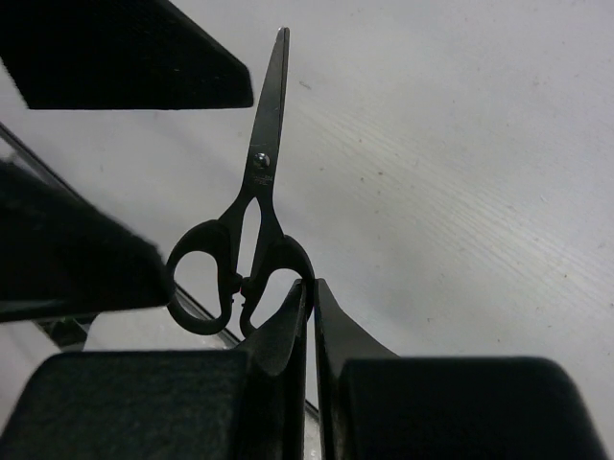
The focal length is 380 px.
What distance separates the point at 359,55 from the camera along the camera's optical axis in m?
0.322

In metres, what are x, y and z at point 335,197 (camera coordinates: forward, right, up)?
(0.318, 0.017, 0.032)

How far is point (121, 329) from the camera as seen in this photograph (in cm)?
35.8

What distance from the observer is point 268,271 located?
0.139m

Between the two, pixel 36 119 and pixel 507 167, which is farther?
pixel 36 119

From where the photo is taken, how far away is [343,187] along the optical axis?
0.317m

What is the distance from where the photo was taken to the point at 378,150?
31.1cm

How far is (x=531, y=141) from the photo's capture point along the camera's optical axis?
28.1 cm

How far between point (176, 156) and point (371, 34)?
211mm

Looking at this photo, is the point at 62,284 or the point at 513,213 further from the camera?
the point at 513,213

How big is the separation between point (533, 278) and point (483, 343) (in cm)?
6.1

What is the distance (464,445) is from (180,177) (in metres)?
0.366

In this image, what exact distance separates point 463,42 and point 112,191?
0.353 meters

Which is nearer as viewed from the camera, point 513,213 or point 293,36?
point 513,213

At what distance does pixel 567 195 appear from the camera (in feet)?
0.892

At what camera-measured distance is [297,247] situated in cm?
13.7

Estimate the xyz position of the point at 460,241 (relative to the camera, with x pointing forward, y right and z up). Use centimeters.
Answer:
(28.9, 11.2, -0.4)
